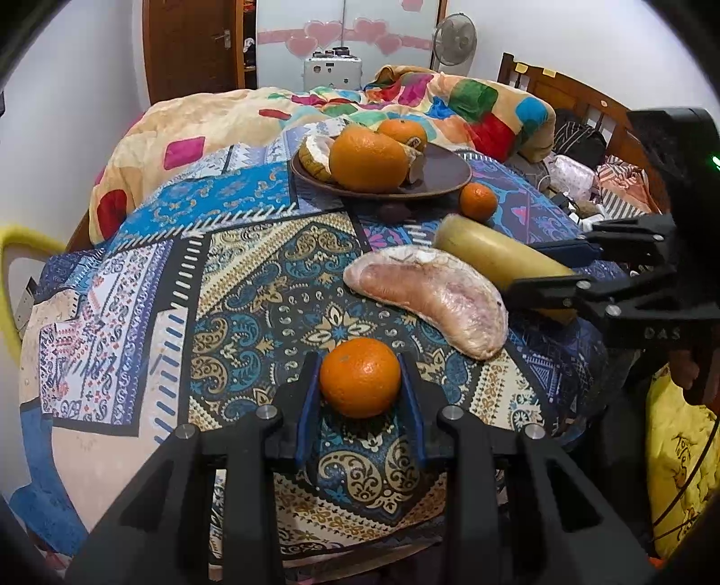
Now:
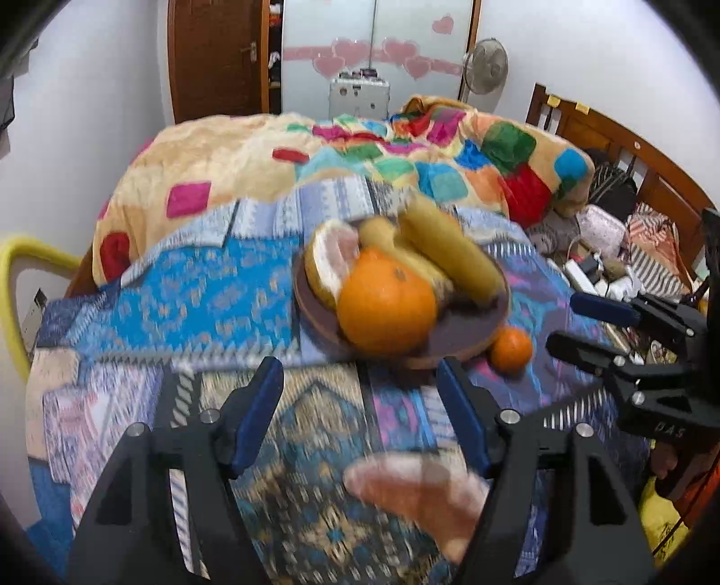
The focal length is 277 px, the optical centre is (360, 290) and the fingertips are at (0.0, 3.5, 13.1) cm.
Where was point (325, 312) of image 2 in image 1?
[318, 180]
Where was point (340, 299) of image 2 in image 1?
[332, 151]
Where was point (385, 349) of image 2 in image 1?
[371, 186]
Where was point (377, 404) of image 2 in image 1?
[367, 233]
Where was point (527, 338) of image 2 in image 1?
[491, 193]
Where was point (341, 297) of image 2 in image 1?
[331, 151]
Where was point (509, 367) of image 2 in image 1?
[477, 209]
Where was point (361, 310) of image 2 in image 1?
[349, 151]
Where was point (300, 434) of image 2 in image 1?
[301, 254]
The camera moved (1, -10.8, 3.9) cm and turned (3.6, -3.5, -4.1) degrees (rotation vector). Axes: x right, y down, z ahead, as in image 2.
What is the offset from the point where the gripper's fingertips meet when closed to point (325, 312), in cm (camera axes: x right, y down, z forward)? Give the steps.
In image 1: (318, 180)
Lens distortion: too large to triangulate
Depth by eye ≈ 21.4 cm
Right of the camera = (x - centre x) × depth / focal length = (325 - 360) × 21.4 / 277 = -2.7 cm
Down from the camera = (y - centre y) × depth / focal length = (312 - 290) × 21.4 / 277 = 1.7 cm
Offset = (right, down, depth) - fingertips = (-2.7, 1.7, 21.4) - (0.0, 3.5, 13.1) = (-2.7, -1.8, 8.3) cm
Between the fingers? no
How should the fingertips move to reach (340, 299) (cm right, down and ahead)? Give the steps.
In image 1: (332, 151)
Lens distortion: too large to triangulate
Depth by eye ≈ 17.4 cm
Right of the camera = (x - centre x) × depth / focal length = (340 - 360) × 17.4 / 277 = -1.3 cm
Down from the camera = (y - centre y) × depth / focal length = (299 - 290) × 17.4 / 277 = 0.6 cm
Offset = (right, down, depth) - fingertips = (-1.3, 0.6, 17.4) - (0.0, 3.5, 13.1) = (-1.3, -2.9, 4.3) cm
Between the fingers? no
